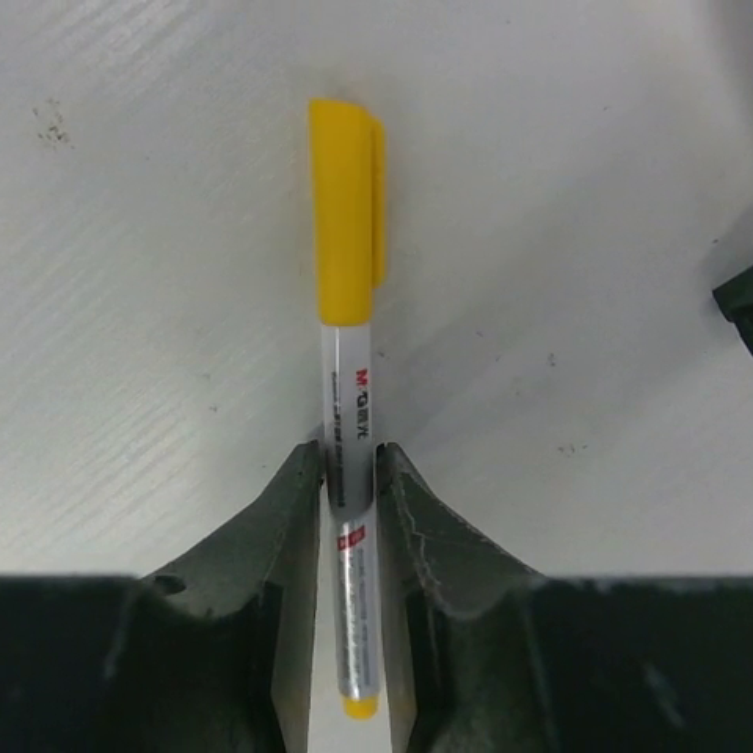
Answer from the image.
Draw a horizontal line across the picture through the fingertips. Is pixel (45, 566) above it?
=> no
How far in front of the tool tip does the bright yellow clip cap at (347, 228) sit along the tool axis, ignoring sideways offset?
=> 22 millimeters
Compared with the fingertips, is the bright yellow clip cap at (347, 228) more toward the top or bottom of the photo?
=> top
